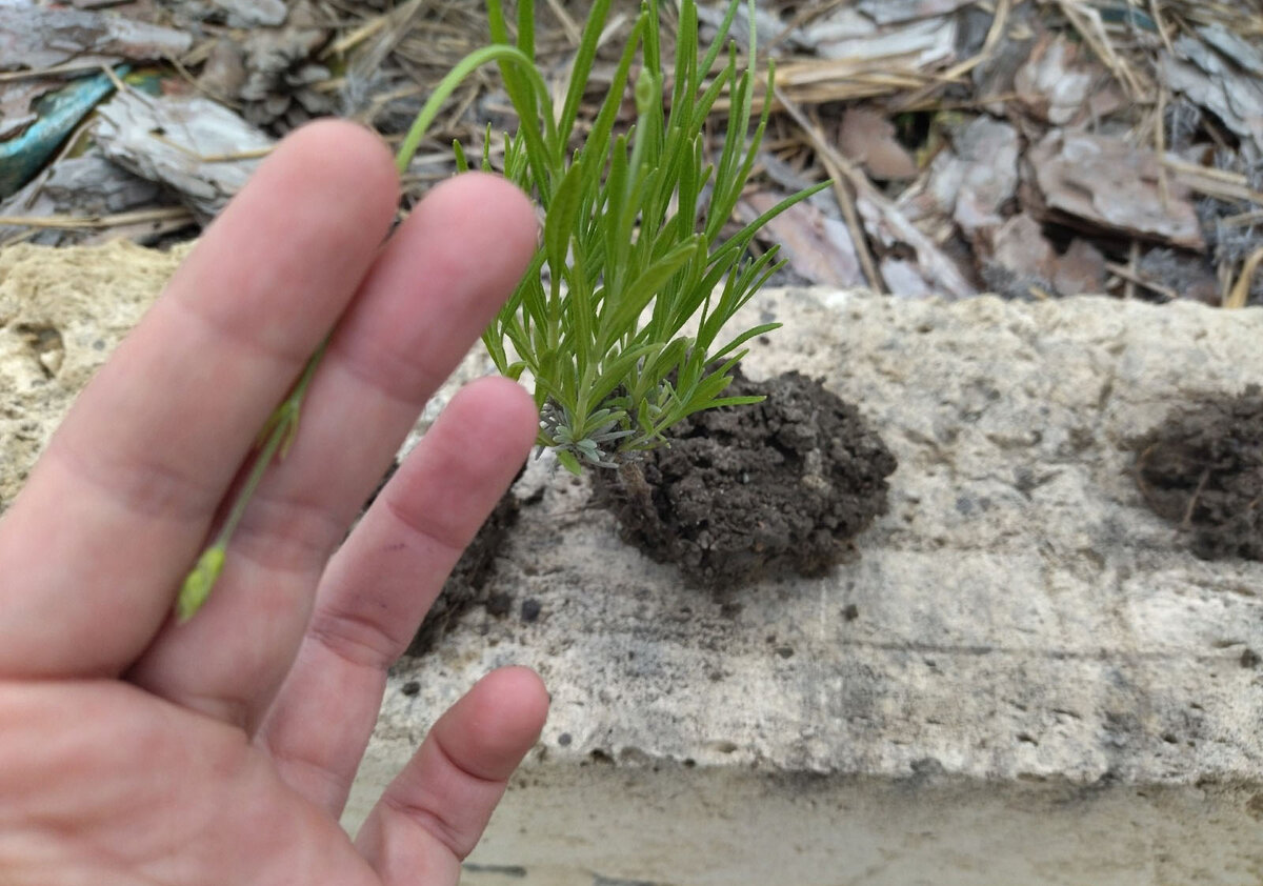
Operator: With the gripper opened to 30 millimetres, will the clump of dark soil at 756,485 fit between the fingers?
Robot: no
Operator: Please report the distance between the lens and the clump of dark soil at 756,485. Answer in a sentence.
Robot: The clump of dark soil at 756,485 sits about 271 millimetres away.
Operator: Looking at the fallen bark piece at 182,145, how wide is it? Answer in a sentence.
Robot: That'd be about 31 millimetres.
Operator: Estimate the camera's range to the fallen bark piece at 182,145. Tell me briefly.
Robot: Looks like 399 millimetres.
